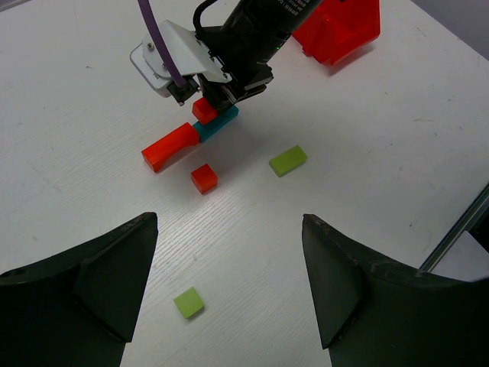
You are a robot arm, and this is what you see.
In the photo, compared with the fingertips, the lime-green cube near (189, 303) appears lower.
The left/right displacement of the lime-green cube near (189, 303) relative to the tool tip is 0.05 metres left.
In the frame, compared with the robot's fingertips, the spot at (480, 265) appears lower.
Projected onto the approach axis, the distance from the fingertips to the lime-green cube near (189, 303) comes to 0.03 metres.
